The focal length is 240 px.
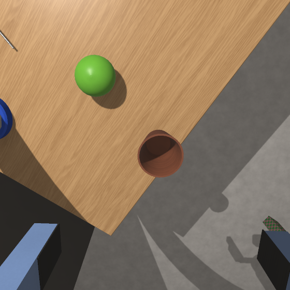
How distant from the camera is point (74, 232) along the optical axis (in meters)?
0.738

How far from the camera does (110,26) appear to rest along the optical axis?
40.3 centimetres

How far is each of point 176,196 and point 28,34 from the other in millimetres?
1236

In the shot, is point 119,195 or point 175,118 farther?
point 119,195

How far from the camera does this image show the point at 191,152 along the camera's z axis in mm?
1381

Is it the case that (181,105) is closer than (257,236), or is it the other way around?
(181,105)

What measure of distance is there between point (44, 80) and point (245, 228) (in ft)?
4.988

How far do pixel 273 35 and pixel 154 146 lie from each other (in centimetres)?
112.8

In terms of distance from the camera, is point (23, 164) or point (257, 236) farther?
point (257, 236)

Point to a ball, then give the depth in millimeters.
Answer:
[94, 75], 362 millimeters

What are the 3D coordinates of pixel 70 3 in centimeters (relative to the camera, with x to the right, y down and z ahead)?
(-12.3, -23.5, 39.3)

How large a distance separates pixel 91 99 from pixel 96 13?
0.470 feet

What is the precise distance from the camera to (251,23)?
40.0cm

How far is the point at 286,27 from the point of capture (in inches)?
46.95

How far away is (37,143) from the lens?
46.1cm

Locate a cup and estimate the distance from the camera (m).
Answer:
[160,154], 0.462 m

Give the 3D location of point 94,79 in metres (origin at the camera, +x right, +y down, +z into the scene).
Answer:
(-0.077, -0.100, 0.363)

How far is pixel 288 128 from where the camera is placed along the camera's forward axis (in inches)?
52.66

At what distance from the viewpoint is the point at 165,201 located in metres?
1.472
